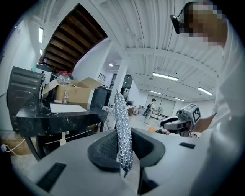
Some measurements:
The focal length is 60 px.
- Figure out whether point <134, 57> or point <161, 102> is nearer the camera.
- Point <134, 57> is nearer.
- Figure out whether point <77, 102> or the scrubber seen at <122, 126> is nearer the camera.
- The scrubber seen at <122, 126> is nearer.
- Figure out whether point <110, 46> or point <151, 63> is nearer the camera.
- Point <110, 46> is nearer.
- Figure out whether point <161, 96> or point <128, 130> is nearer the camera.
- Point <128, 130> is nearer.
- Measure how far the scrubber seen at <122, 126> and point <128, 130> are from each other. (in centimeters)
- Close to 1 cm.
- If you measured straight from point <134, 57> to point <110, 46> with a ruler, what would you get (centimeters)?
- It's about 115 cm.
- Say how far point <161, 102> is from point <151, 63>. (in centimeters)
- It comes to 427 cm.
